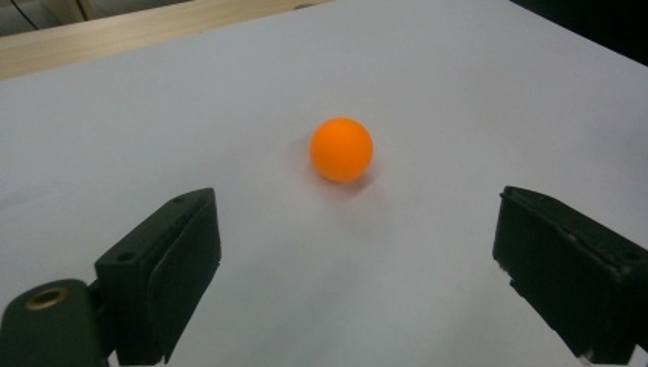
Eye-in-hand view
Tell me the distance between the camera and the ball at (341, 150). (in cm) Just the number.
19.5
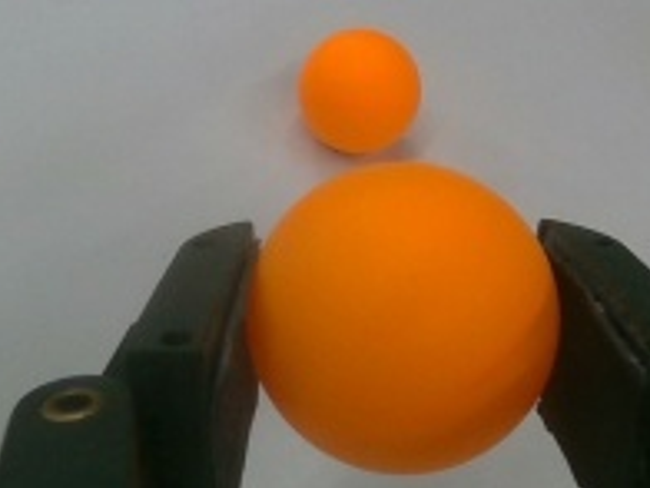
Tell me the distance between the camera and the orange ball at (402, 317). (in cm) Just the number.
6.8
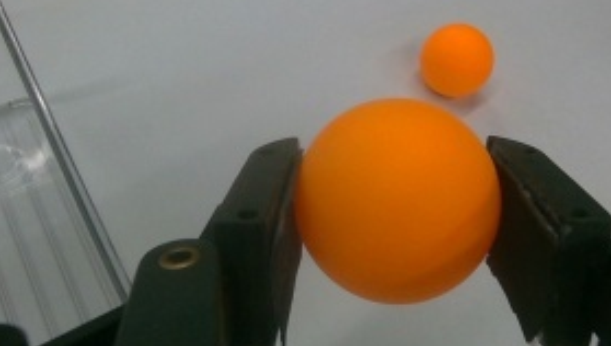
Tell me the distance between the camera and the orange ball at (397, 202). (in cm) Just the number.
6.8
